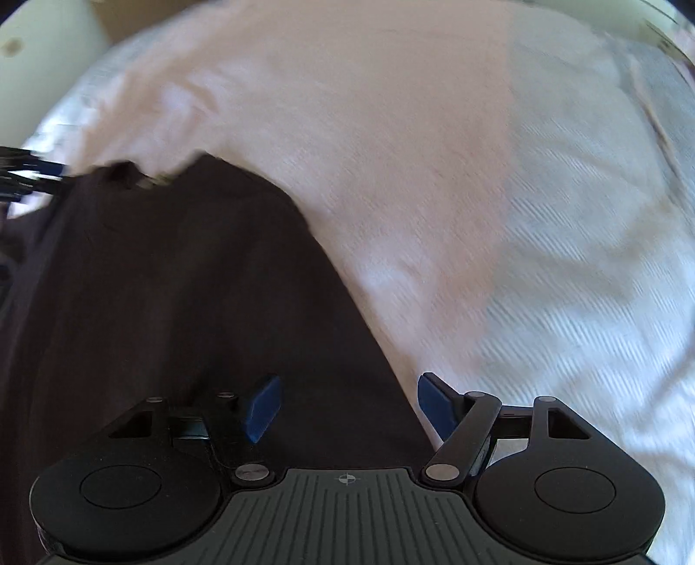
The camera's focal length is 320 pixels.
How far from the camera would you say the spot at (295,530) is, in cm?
4.4 cm
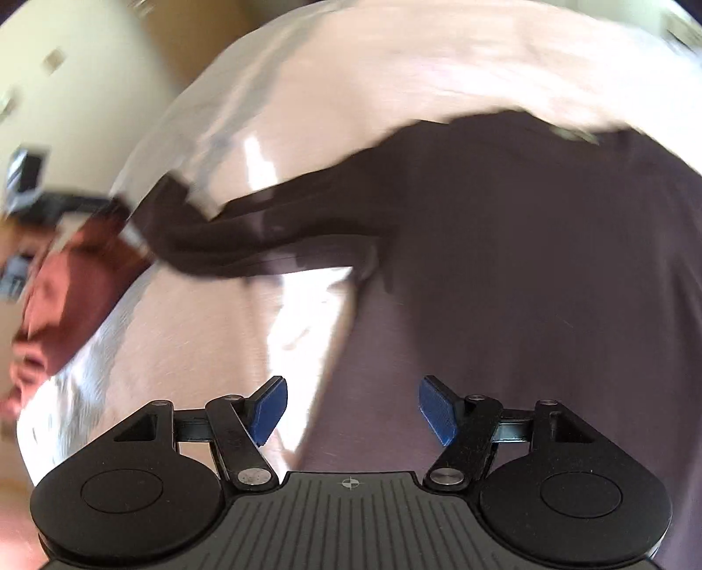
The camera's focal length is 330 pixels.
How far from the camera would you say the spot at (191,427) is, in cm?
8.1 cm
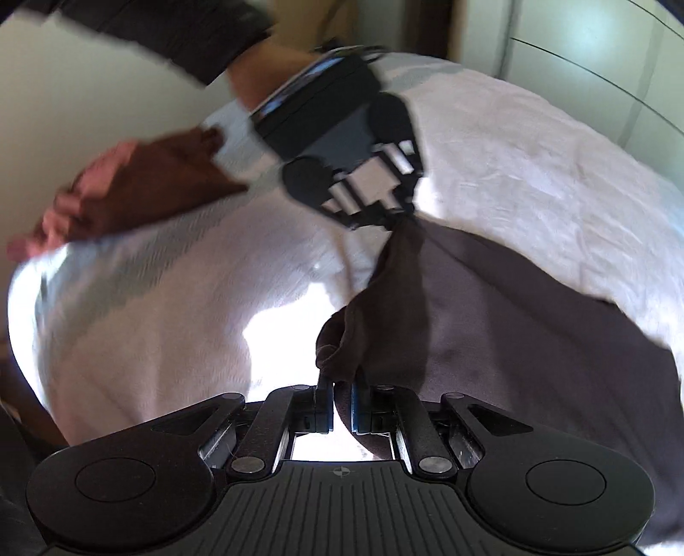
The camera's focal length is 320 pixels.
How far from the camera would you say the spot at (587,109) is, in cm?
122.2 cm
